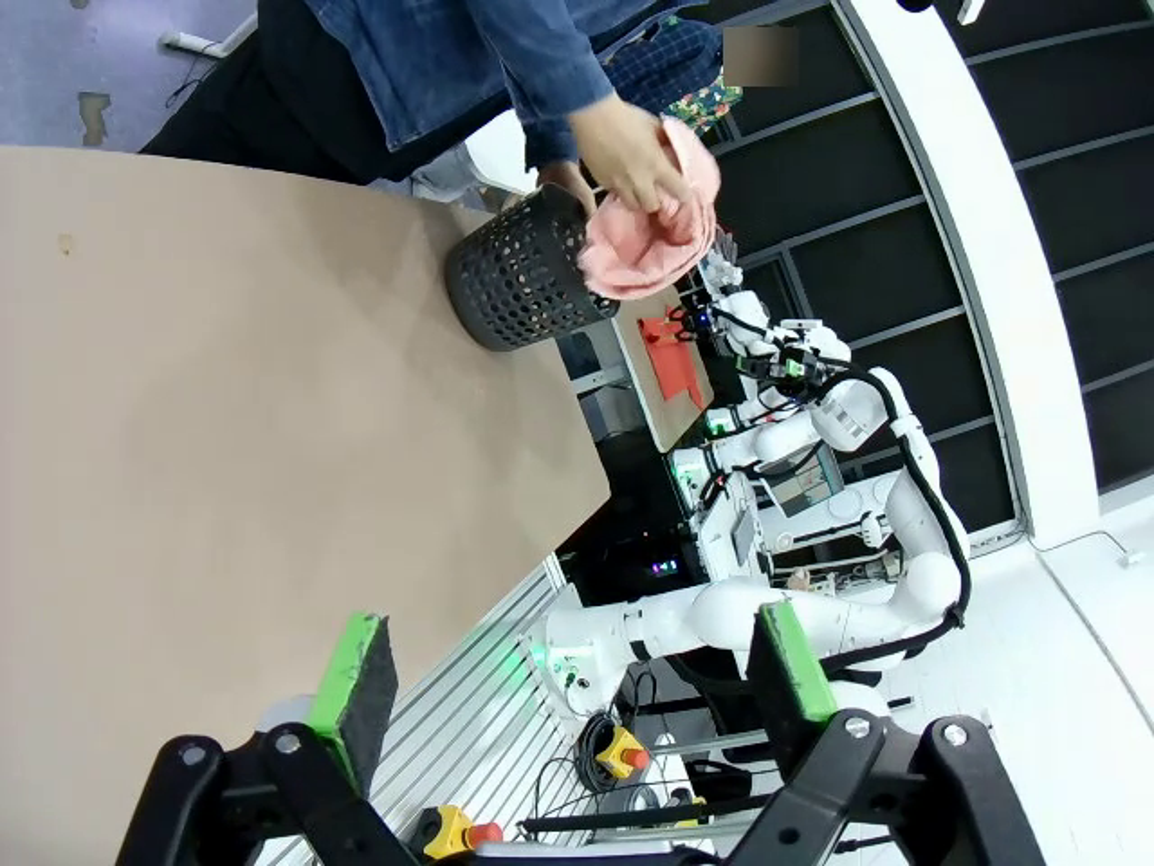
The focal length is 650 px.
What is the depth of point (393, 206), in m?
0.876
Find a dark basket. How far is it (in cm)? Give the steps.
Position in the image: (514, 280)
Opposite edges: (501, 215), (548, 338)
Span in the image = √((548 − 501)² + (338 − 215)²) = 132 px
Physical span ≈ 19.5 cm
Depth = focal length × physical span ÷ span in the image = 650 × 19.5 ÷ 132 = 96.0 cm
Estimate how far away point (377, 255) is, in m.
0.812
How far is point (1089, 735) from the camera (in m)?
1.861
